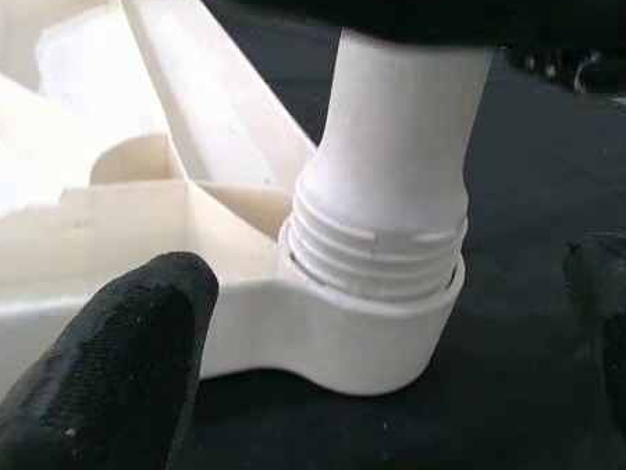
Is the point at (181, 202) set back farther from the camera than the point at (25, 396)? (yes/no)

yes

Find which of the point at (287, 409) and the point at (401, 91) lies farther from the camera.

The point at (287, 409) is deeper.

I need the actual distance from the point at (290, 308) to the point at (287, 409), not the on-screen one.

~0.034 metres

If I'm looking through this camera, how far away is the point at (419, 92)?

The camera is 0.127 metres from the point at (419, 92).

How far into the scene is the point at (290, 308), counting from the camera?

Close to 0.167 metres.

